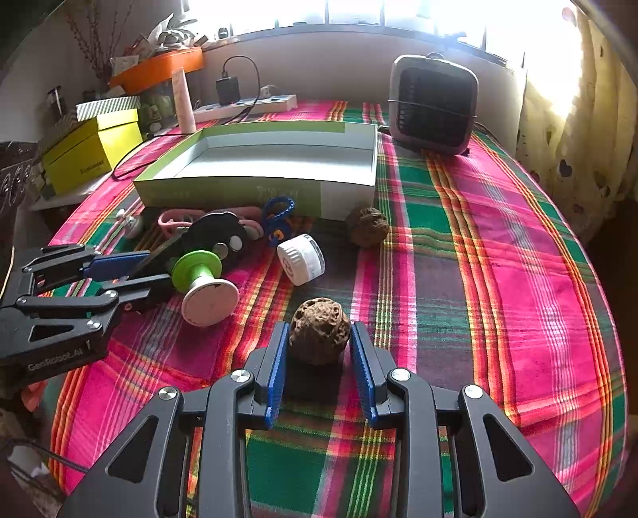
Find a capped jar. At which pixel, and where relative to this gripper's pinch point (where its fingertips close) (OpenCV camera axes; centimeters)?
[301,259], offset (-0.9, -4.1, 0.4)

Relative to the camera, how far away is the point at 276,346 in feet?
0.305

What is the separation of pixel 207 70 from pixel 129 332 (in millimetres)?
748

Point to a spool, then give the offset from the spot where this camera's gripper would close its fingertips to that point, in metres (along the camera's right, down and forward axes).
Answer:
(203, 287), offset (-0.057, -0.026, -0.018)

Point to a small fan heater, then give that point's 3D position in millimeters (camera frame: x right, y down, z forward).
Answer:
(433, 106), at (145, -200, 232)

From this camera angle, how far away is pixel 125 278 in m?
0.139

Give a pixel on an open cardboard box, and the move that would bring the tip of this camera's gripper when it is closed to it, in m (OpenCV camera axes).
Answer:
(255, 159), offset (-0.073, -0.162, 0.134)

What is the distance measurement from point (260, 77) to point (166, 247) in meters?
0.643

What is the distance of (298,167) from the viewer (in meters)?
0.243

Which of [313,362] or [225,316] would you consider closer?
[313,362]

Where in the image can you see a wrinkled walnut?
[318,331]

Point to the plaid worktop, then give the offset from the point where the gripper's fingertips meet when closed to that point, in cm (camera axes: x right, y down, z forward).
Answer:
[499,299], offset (12.5, -1.4, 0.5)

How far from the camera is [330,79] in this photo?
0.500 m

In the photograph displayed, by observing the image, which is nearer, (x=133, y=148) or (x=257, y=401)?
(x=257, y=401)

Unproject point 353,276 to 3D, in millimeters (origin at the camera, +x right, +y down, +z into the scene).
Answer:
(23, 6, 153)

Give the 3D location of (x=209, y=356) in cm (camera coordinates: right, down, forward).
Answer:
(-5.9, 4.9, 12.1)

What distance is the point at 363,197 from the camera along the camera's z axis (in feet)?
0.540

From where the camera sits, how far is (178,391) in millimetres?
62

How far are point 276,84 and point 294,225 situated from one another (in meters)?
0.590

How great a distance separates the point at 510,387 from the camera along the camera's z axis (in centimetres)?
9.6

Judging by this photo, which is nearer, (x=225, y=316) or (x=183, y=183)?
(x=225, y=316)

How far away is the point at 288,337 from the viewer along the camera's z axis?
0.110m

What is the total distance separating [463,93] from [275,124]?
0.796ft
